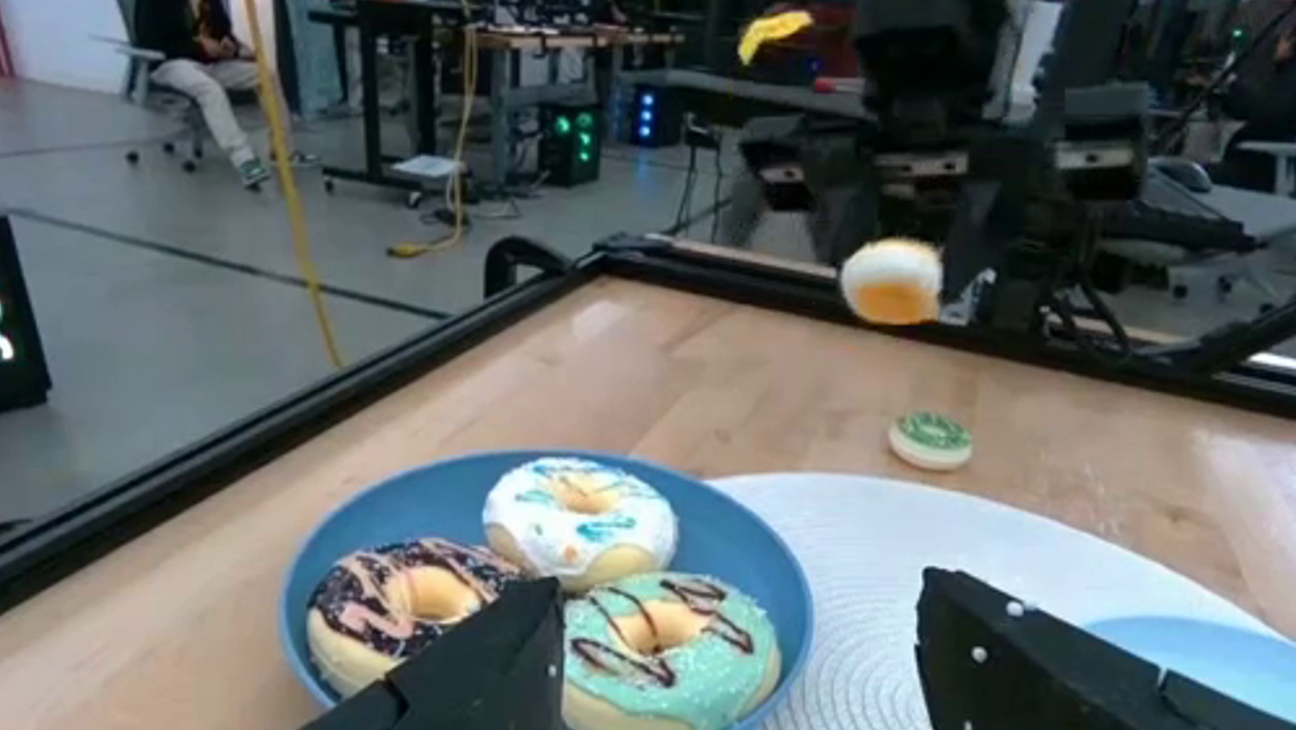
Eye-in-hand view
### Estimate how far from the lens the small round white-frosted donut at (894,268) is. Answer in m.
0.359 m

### Test: the small round white-frosted donut at (894,268) width greater than 0.03 m? (Y/N)
Y

### At what distance from the camera does the dark blue plate at (427,502) appear, in m?
0.388 m

### What distance separates the small round white-frosted donut at (894,268) from the dark blue plate at (427,502), in m?
0.233 m

